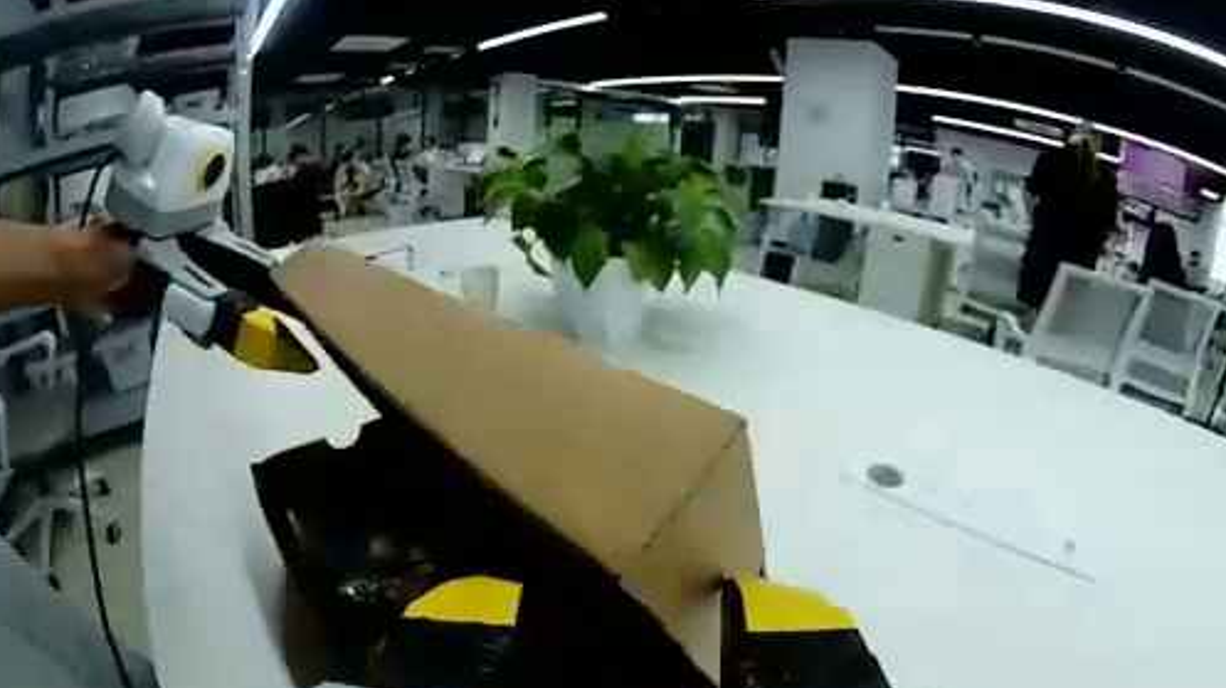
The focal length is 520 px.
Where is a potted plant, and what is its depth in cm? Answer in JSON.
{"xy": [642, 215], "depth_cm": 65.4}
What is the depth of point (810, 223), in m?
4.57
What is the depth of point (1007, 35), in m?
3.42
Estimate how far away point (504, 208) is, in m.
0.70
